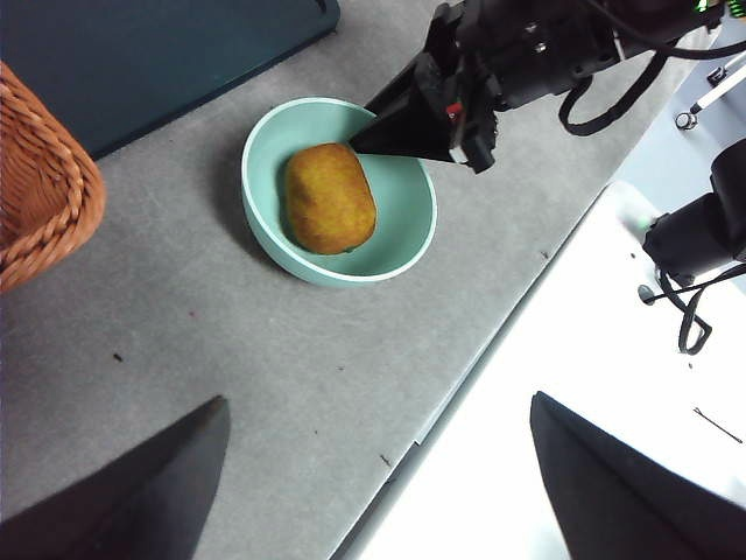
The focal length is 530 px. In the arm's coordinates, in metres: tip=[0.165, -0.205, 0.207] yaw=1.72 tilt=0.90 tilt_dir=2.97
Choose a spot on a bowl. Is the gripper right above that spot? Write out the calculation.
Bowl: at (304, 123)
Where the gripper would land: (253, 492)
Offset right in the picture ≈ 0.000 m
Offset up in the picture ≈ 0.211 m
Picture right, in the arm's axes = (cos(yaw), sin(yaw)) = (cos(1.72), sin(1.72)) = (-0.149, 0.989)
Picture up, in the arm's axes = (-sin(yaw), cos(yaw)) = (-0.989, -0.149)
Move = offset right * picture right + offset up * picture up = 0.000 * (-0.149, 0.989) + 0.211 * (-0.989, -0.149) = (-0.209, -0.031) m
Target = tip + move = (0.165, -0.205) + (-0.209, -0.031) = (-0.044, -0.236) m
Distance to move = sqrt((-0.209)^2 + (-0.031)^2) = 0.211 m
Lined up (within 0.02 m)? 0.211 >= 0.02, so no
